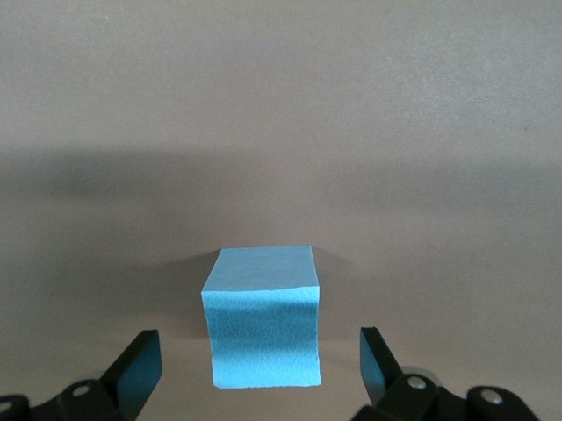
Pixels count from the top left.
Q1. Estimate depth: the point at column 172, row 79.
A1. about 19.9 cm

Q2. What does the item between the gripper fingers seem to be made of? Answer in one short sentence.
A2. It seems to be made of foam.

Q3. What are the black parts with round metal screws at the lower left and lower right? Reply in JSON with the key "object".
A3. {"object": "gripper fingers"}

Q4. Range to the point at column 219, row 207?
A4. about 21.9 cm

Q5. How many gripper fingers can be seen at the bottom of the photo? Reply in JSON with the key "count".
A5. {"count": 2}

